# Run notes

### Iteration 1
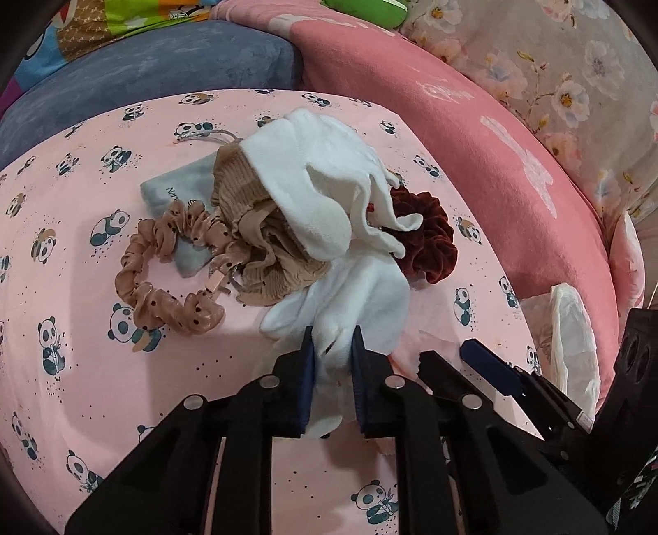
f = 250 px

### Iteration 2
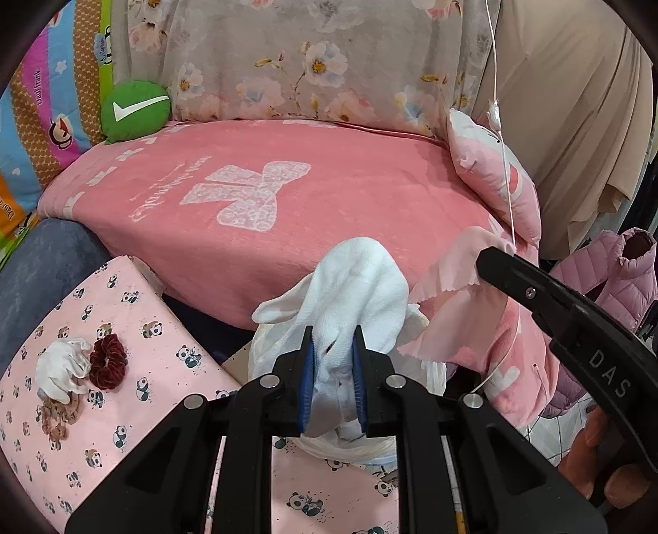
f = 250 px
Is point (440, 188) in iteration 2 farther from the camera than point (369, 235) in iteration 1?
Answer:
Yes.
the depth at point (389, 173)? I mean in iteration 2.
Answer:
Approximately 56.7 centimeters.
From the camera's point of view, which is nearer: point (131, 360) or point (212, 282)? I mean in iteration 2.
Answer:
Point (131, 360).
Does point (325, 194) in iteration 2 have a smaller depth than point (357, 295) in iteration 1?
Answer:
No.
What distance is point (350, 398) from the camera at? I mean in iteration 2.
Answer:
Approximately 10.9 centimeters.
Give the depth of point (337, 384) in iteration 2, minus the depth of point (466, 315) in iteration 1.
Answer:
-7.2 centimeters.
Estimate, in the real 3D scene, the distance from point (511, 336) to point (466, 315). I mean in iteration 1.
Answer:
Approximately 6.9 centimeters.
